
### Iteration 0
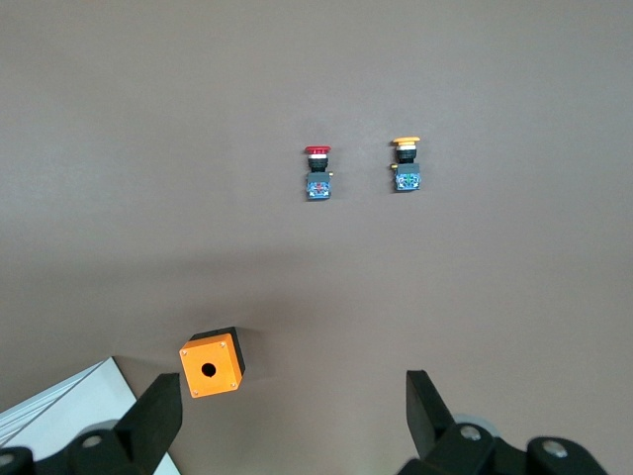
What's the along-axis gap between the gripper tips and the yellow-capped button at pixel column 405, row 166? 40.9 cm
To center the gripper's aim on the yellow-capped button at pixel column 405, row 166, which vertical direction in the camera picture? up

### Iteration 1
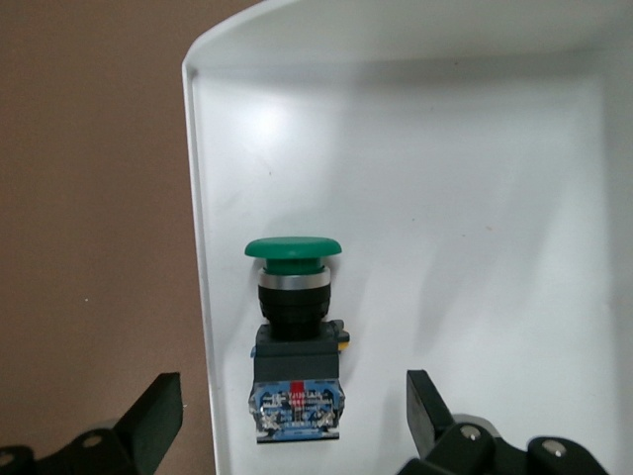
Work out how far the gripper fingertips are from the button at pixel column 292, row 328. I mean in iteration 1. 3.3 cm
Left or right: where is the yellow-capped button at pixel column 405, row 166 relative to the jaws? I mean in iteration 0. right
